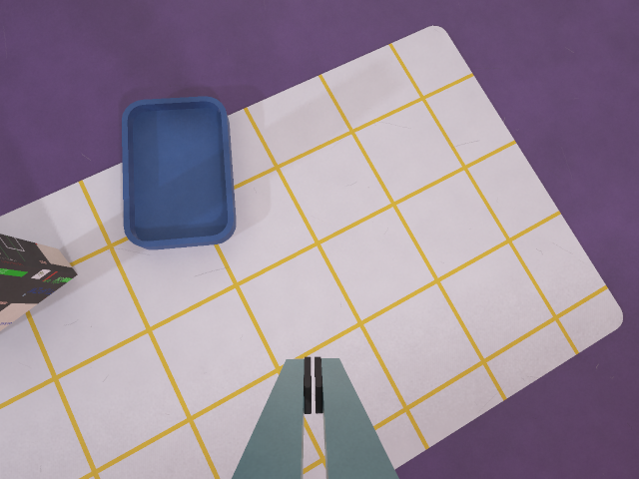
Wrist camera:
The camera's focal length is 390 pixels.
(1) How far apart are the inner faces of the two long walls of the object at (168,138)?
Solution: 5.6 centimeters
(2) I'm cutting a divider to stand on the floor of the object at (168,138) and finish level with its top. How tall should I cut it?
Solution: 0.8 centimeters
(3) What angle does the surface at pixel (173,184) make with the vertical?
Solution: 90°
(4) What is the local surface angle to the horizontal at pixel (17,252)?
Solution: 90°
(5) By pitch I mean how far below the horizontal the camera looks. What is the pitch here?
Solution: 79°
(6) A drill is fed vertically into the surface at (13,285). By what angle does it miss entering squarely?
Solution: 90°
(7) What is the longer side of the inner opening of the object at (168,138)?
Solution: 8.5 centimeters
